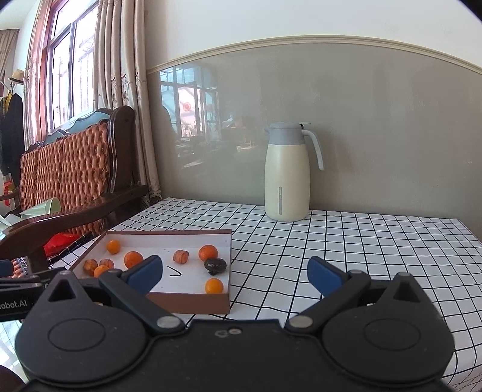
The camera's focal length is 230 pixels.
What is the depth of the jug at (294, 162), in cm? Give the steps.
True size ~ 26.8 cm
Endpoints: (294, 123), (294, 221)
Size in the image = 221 - 123 = 98 px
Distance = focal length * true size / size in the image = 230 * 26.8 / 98 = 62.9 cm
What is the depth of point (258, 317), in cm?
31.3
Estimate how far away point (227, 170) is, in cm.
80.0
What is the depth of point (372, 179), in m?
0.615
